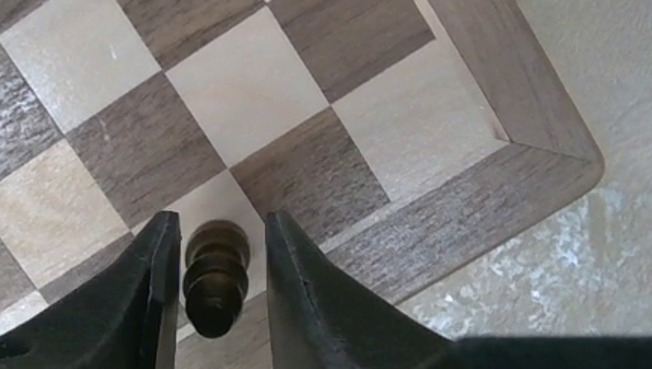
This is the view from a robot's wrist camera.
Depth comparison between the point at (633, 250) and the point at (56, 41): which is farther?
Answer: The point at (633, 250), by depth.
Which is farther from the spot the photo was taken from, the point at (530, 45) or the point at (536, 279)?
Answer: The point at (536, 279) is more distant.
What is the distance between the point at (38, 80) and the point at (625, 70), measured point to point?
Answer: Around 164mm, point to point.
Does the point at (38, 80) lie farther from the camera than the point at (625, 70)? True or false?
Answer: false
Depth reading at the point at (591, 12)?
Answer: Roughly 195mm from the viewpoint.
How long would a straight line from the point at (633, 250) to the point at (591, 12) be?
Answer: They're about 72mm apart.
